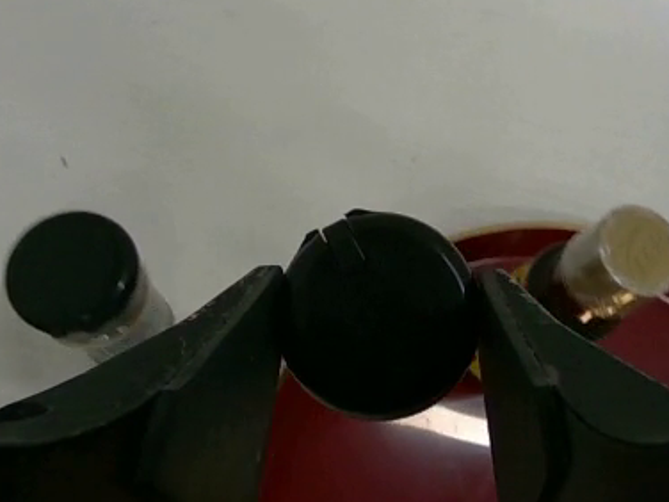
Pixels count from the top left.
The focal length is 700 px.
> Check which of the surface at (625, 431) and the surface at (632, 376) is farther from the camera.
The farther one is the surface at (632, 376).
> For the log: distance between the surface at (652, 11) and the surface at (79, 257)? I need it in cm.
Estimated: 37.3 centimeters.
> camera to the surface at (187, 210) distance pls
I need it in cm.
34.9 centimeters or so.
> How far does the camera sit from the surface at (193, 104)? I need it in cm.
36.7 centimeters or so.
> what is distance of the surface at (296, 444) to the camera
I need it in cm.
31.7 centimeters.
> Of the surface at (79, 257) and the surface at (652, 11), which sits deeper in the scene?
It's the surface at (652, 11).
